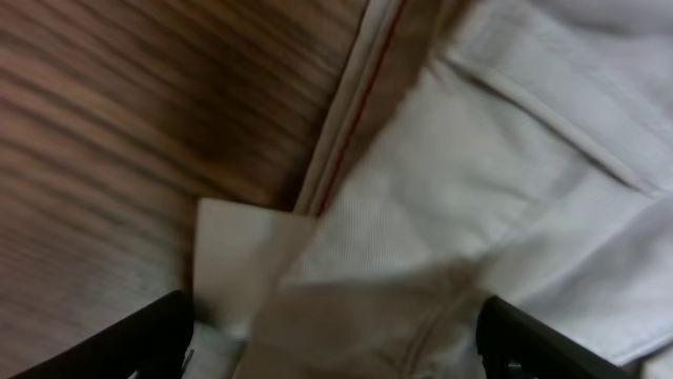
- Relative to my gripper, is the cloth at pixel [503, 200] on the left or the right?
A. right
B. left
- A. right
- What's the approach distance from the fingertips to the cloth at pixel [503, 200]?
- 0.5 in.
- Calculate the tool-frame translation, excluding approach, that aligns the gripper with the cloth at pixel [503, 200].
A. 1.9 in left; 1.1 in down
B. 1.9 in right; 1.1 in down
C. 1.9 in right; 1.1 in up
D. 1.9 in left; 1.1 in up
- C. 1.9 in right; 1.1 in up
